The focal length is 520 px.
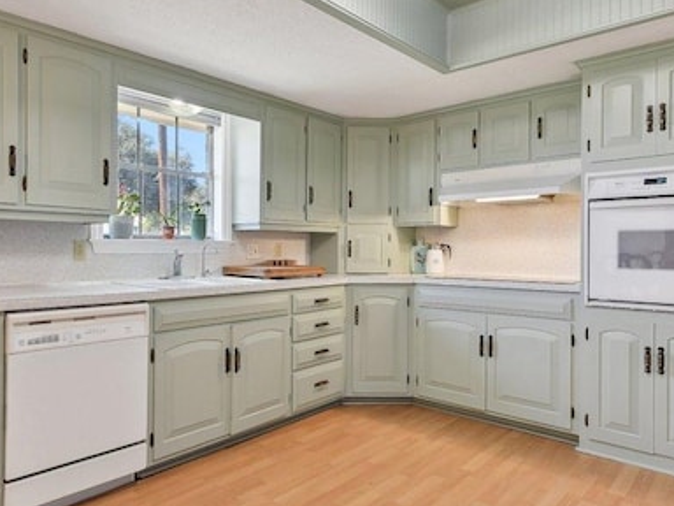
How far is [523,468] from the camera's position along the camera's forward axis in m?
2.93

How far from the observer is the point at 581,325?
3.24m

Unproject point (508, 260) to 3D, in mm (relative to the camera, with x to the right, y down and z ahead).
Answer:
(1245, 57, 4078)

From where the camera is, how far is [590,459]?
3125mm

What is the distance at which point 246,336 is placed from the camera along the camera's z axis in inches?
119

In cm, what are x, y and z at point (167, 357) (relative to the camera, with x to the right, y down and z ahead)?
(-87, 53, 258)

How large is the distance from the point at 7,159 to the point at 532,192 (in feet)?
9.93

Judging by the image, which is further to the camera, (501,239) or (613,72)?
(501,239)

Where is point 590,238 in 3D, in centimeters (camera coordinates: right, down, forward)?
(143, -9, 320)

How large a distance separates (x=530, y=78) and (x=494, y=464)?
2305 millimetres

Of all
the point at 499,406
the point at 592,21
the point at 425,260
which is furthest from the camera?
the point at 425,260

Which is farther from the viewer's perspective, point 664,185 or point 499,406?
point 499,406

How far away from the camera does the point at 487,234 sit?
4175 mm

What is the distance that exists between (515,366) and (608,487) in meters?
0.86

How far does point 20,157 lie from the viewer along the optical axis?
89.6 inches

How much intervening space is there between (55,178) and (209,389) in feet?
4.46

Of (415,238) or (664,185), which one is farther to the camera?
(415,238)

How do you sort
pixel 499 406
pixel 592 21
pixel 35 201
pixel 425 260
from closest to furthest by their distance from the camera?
1. pixel 35 201
2. pixel 592 21
3. pixel 499 406
4. pixel 425 260

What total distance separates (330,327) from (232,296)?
0.99m

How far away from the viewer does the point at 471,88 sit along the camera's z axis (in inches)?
142

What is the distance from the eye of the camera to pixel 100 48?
2.58m

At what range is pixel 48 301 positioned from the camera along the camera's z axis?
2066 mm

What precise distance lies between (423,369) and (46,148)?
284 cm
